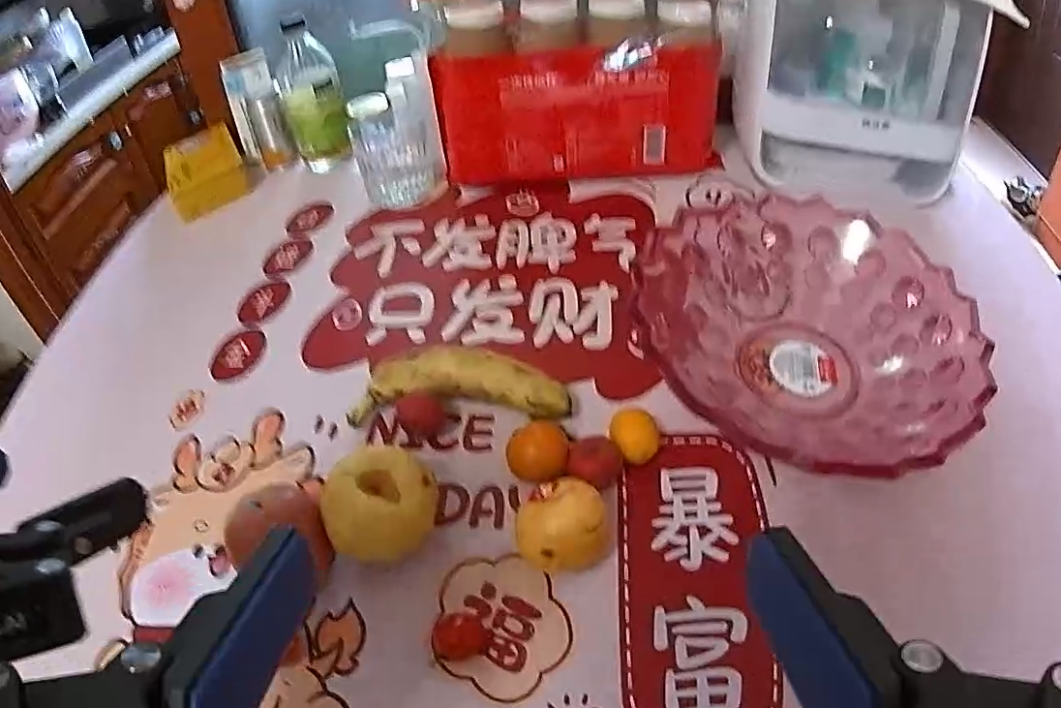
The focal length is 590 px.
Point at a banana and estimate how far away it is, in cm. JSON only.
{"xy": [449, 372], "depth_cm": 40.7}
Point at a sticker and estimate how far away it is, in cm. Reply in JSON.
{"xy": [239, 351], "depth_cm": 48.4}
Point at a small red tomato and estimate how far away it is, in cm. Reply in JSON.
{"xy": [460, 634], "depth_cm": 29.8}
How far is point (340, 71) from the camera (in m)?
0.68
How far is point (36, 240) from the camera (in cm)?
102.7
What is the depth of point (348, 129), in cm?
67.0
